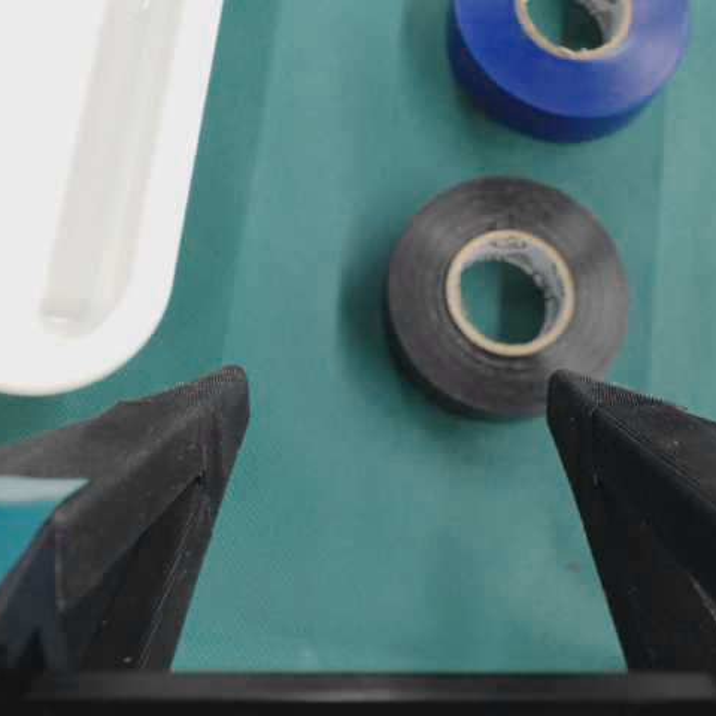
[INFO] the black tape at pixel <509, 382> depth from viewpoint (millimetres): 264
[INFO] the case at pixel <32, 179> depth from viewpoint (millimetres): 276
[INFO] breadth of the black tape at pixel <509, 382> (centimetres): 7.0
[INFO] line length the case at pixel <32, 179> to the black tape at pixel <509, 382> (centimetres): 15.0
